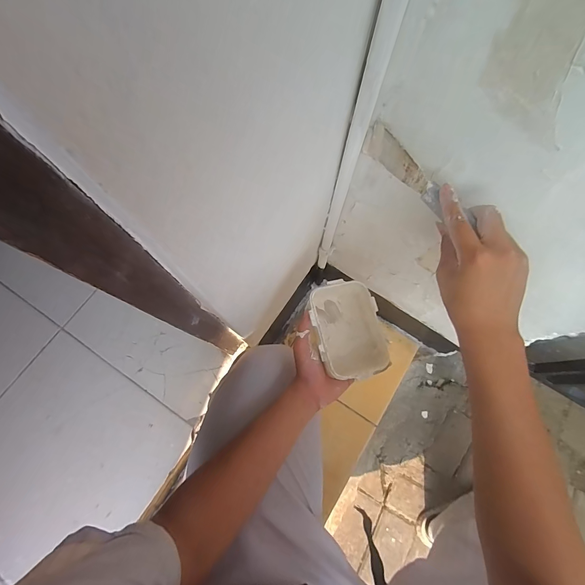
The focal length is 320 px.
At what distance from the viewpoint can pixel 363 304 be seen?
502mm

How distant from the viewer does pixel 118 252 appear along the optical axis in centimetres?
20.2

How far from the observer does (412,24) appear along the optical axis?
264 mm

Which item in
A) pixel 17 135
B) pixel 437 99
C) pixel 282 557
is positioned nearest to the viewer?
pixel 17 135

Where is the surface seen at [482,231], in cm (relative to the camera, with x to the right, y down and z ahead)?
(18.9, -6.0, 31.4)

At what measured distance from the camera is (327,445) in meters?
0.794

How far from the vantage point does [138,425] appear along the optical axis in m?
0.671

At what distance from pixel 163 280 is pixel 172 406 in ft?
1.677

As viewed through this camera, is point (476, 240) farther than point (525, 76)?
Yes

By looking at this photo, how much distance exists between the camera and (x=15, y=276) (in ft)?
2.411

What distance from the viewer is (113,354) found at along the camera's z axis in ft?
2.343

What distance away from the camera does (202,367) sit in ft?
2.332

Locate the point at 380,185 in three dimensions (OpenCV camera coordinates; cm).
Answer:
(12.5, -15.1, 44.7)

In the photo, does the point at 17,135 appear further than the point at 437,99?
No

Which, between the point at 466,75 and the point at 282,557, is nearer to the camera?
the point at 466,75

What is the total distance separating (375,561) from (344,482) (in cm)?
25.4

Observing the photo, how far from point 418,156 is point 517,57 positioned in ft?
0.439

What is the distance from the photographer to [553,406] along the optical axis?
1104 millimetres

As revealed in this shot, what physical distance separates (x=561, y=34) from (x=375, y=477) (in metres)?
1.120

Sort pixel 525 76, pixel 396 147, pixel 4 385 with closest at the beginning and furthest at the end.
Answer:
pixel 525 76 < pixel 396 147 < pixel 4 385

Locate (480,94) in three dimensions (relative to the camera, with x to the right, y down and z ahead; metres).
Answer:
(0.164, -0.174, 0.277)

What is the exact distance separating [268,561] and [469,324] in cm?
38.8

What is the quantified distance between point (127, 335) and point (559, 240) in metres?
0.787
